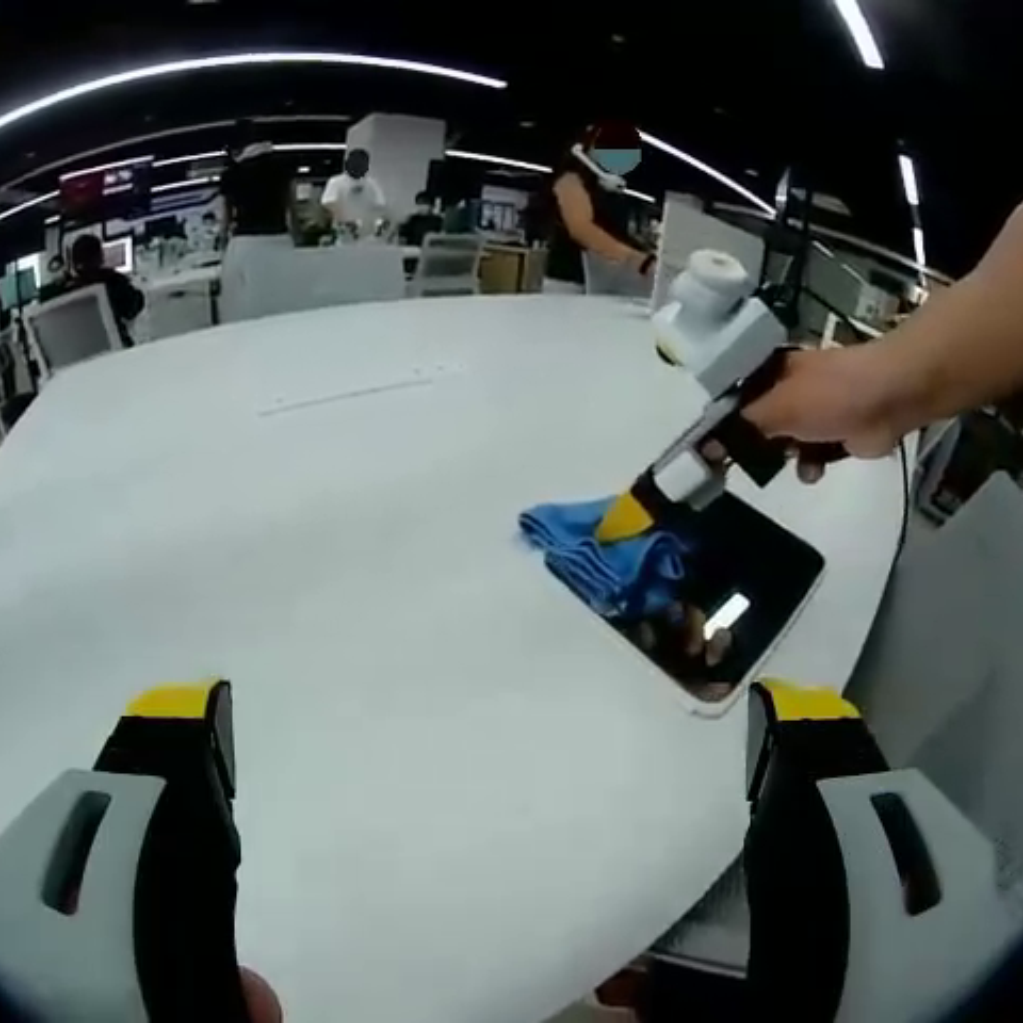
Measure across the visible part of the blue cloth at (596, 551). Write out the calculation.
Physical size ≈ 12.7 cm
Edges: (525, 512), (677, 595)
Size in pixels = √((677 - 525)² + (595 - 512)²) = 173 px
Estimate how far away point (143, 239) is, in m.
2.900
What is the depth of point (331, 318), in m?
1.036
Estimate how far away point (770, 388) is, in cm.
21.6
